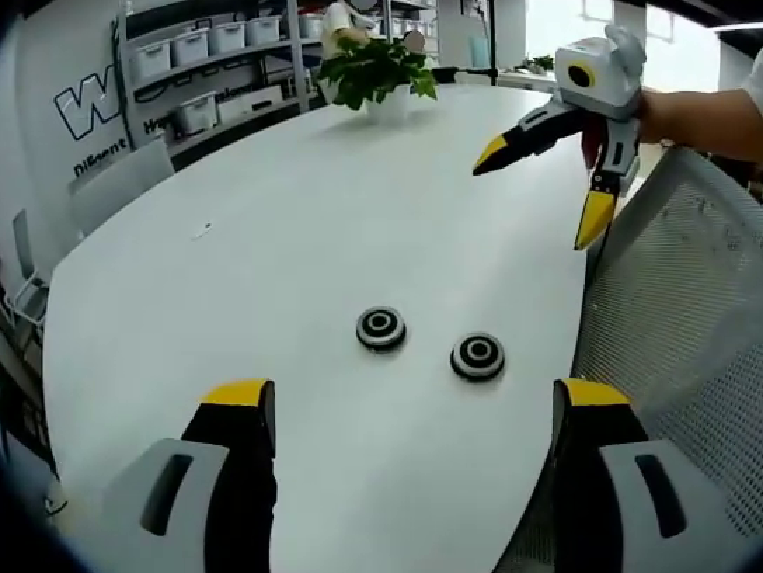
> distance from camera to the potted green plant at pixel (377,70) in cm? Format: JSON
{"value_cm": 74.0}
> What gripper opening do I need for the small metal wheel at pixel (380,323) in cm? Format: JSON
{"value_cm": 4.2}
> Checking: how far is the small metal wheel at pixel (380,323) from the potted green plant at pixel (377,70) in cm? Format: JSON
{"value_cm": 75.9}
